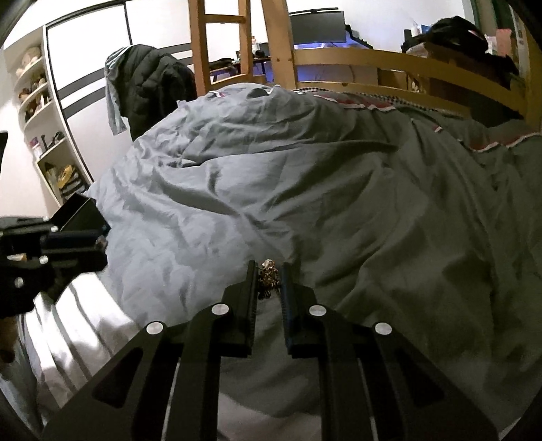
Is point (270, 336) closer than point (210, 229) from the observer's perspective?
Yes

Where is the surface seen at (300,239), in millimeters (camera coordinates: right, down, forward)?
(29, 18, 210)

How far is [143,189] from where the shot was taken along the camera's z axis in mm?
334

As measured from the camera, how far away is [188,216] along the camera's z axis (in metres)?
0.25

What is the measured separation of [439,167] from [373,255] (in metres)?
0.19

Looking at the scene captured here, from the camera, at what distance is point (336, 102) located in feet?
1.16

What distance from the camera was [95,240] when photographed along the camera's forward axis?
12.3 centimetres

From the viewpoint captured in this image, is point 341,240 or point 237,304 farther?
point 341,240

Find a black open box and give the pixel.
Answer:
[79,212]

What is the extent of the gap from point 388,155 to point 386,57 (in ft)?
1.85

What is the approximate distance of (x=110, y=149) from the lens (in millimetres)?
1530

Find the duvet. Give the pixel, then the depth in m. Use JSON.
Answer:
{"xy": [304, 188], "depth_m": 0.254}

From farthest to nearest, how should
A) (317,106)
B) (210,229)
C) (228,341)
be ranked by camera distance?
(317,106), (210,229), (228,341)

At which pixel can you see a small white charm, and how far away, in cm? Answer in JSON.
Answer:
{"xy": [267, 273], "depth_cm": 12.1}

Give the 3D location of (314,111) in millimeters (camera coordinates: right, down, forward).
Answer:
(73, -182, 320)

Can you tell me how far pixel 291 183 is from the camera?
255 millimetres

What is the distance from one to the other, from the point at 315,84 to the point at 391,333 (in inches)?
34.58

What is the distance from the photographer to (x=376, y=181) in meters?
0.23

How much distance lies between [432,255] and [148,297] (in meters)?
0.27

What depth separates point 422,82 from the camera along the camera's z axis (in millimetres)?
651
